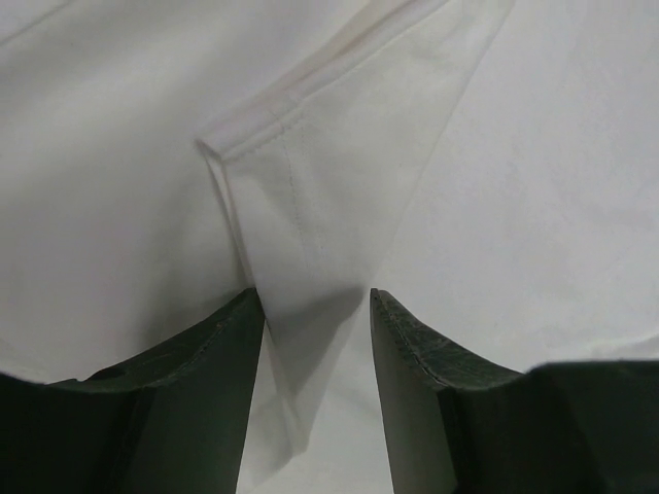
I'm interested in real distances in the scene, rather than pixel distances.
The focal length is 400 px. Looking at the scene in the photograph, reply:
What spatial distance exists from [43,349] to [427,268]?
150mm

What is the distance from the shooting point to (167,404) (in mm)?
64

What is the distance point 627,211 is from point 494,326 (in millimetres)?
87

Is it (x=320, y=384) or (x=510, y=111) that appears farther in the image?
(x=320, y=384)

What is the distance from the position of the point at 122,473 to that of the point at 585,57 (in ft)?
0.639

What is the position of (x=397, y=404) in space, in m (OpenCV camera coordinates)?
(0.015, 0.035, 0.093)

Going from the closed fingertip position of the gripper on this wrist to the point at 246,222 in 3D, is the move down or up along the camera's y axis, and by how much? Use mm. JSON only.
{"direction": "up", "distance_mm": 27}

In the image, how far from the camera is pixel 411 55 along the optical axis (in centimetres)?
13.6

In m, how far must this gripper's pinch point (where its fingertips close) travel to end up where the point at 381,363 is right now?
0.039

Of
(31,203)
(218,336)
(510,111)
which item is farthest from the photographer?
(510,111)

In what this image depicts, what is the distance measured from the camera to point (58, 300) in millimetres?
135

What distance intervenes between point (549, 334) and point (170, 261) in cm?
19.7

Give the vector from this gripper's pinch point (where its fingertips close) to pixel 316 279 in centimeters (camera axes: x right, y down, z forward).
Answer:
(0.0, -0.6, 1.1)

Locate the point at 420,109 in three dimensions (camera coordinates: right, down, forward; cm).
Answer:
(3.2, -5.2, 14.5)

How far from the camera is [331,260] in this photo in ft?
0.520

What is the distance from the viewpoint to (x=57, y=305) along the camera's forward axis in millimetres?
136

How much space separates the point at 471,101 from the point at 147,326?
147 mm

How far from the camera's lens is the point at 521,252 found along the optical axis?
18.8 cm

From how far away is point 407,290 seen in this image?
177 millimetres

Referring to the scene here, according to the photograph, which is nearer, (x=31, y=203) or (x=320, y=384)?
(x=31, y=203)

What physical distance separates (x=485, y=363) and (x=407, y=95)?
3.92 inches

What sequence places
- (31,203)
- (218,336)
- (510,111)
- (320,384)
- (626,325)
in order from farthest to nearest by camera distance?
(626,325), (320,384), (510,111), (31,203), (218,336)

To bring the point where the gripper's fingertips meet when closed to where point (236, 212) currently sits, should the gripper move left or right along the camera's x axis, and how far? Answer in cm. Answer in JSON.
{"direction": "left", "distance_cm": 2.8}

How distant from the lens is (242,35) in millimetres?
119

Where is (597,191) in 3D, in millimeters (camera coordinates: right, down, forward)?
(124, -28, 186)

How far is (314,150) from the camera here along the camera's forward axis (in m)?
0.139

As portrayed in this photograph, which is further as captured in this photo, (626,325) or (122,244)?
(626,325)
